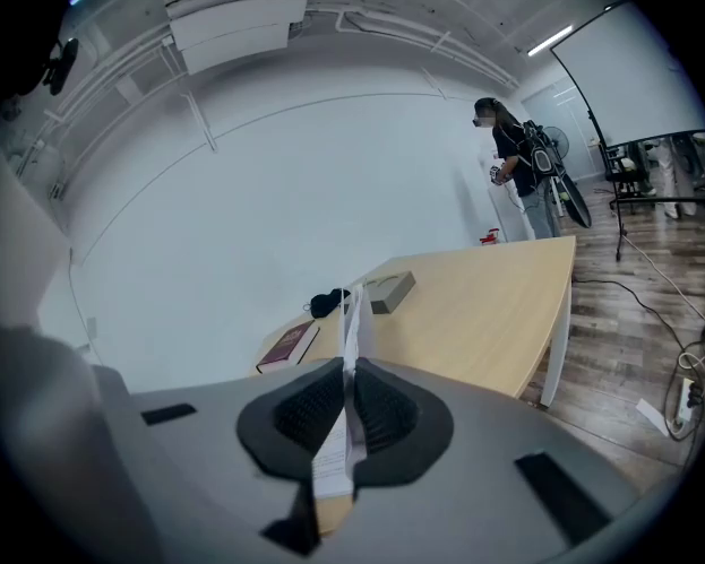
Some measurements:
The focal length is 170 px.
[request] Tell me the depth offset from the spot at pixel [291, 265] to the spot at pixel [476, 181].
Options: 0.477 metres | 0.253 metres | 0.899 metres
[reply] 0.477 metres
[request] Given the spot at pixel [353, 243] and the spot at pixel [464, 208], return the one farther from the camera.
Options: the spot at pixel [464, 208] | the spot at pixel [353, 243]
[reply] the spot at pixel [464, 208]
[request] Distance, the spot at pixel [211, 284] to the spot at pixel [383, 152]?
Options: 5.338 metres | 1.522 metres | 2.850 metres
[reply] 1.522 metres
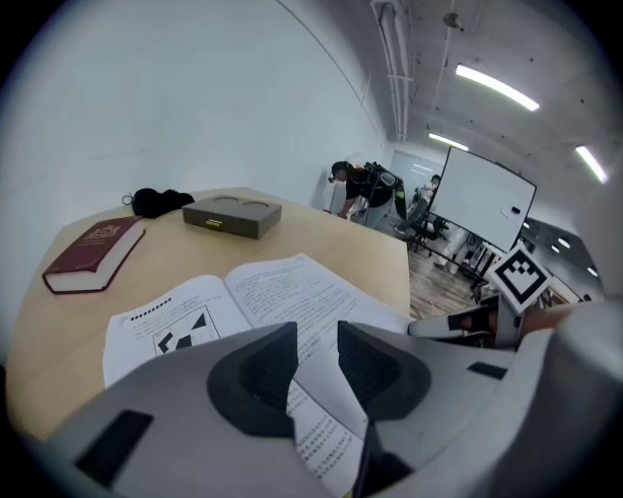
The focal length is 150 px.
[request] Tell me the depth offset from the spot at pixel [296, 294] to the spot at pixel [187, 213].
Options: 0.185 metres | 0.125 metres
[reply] 0.125 metres
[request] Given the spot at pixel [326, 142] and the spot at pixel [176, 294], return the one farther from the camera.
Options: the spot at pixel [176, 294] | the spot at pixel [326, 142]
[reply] the spot at pixel [326, 142]
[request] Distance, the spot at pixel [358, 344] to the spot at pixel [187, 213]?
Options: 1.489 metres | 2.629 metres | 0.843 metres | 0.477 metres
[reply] 0.477 metres
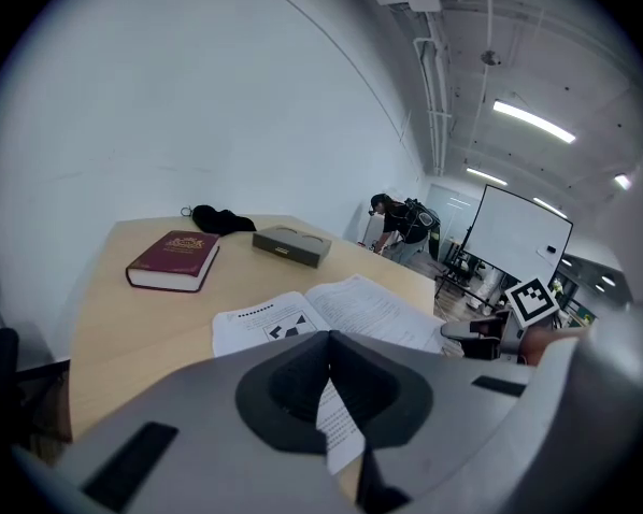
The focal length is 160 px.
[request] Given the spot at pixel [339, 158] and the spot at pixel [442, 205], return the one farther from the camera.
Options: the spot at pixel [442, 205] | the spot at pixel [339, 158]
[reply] the spot at pixel [442, 205]
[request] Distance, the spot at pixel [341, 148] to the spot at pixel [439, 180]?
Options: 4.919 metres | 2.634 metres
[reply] 4.919 metres
